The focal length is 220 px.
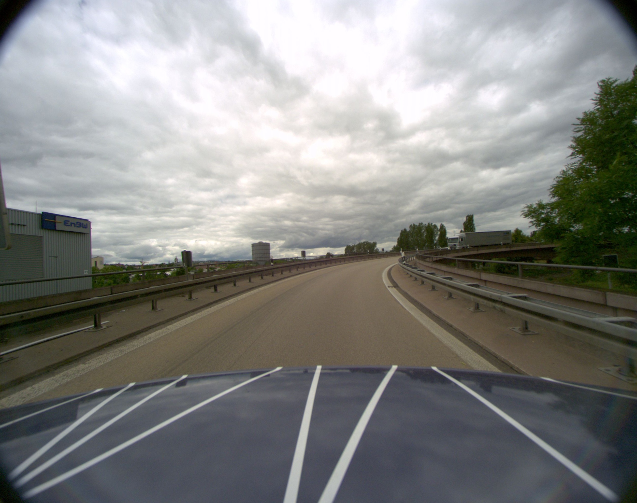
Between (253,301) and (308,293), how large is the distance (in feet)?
7.55

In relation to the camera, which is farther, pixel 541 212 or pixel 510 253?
pixel 510 253

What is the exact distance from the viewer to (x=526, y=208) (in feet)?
22.9

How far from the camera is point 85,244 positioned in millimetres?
31332

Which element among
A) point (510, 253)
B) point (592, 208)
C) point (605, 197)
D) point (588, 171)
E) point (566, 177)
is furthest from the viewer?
point (510, 253)

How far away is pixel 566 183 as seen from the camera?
6059 mm

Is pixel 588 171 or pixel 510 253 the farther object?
pixel 510 253

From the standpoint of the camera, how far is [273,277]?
13.5 meters

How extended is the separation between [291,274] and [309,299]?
757 centimetres

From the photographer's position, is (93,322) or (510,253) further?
(510,253)

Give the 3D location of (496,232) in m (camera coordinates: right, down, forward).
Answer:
(38.87, -4.71, 49.19)

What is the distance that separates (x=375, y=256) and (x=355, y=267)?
64.1 feet

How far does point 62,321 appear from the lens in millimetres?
3555

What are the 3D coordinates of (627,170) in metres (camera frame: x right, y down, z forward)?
(5.26, -1.43, 3.82)

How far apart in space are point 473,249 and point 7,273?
2496 inches

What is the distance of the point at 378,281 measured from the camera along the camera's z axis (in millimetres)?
11611

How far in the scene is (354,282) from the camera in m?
11.3

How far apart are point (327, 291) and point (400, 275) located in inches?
228

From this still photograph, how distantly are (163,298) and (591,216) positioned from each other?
366 inches

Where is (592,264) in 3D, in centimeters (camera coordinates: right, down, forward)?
(712, 26, 584)

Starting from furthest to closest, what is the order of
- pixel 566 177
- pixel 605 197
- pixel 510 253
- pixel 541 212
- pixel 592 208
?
pixel 510 253 > pixel 541 212 > pixel 566 177 > pixel 592 208 > pixel 605 197

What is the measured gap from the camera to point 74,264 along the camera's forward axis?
29770 mm

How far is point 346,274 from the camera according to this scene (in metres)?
15.0
